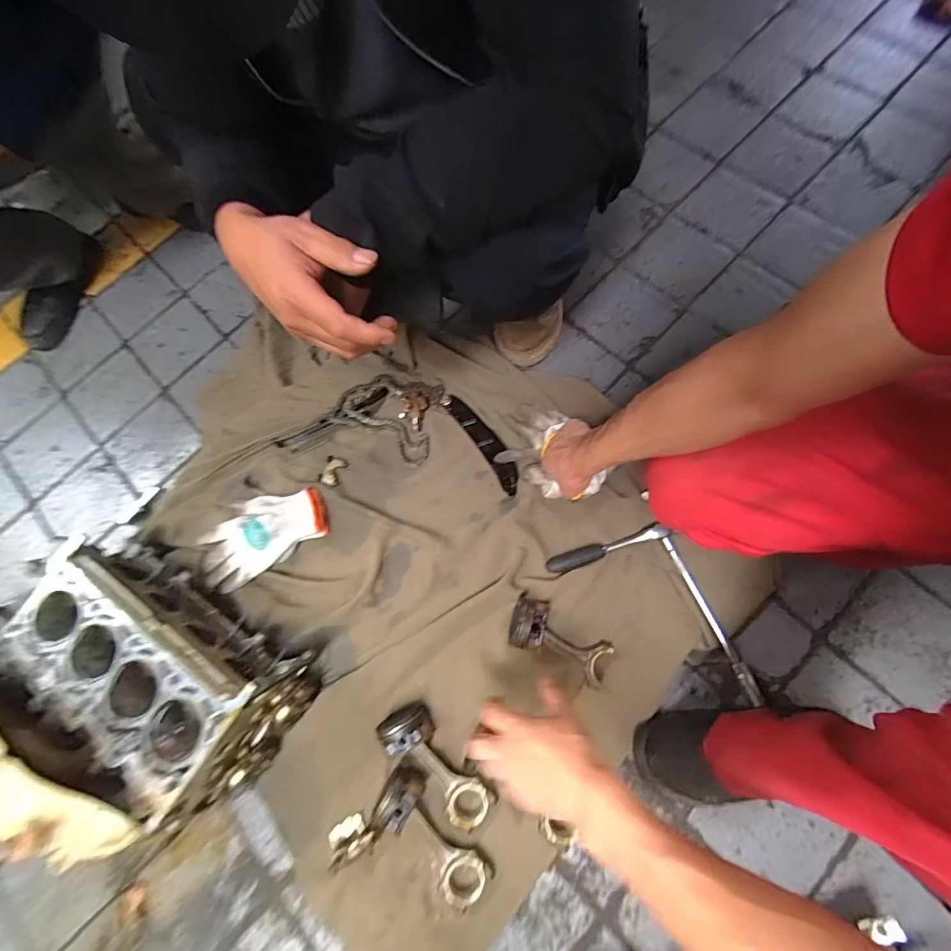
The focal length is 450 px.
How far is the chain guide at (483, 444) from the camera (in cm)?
77.5
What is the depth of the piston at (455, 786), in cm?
60.9
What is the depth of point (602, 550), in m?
0.679
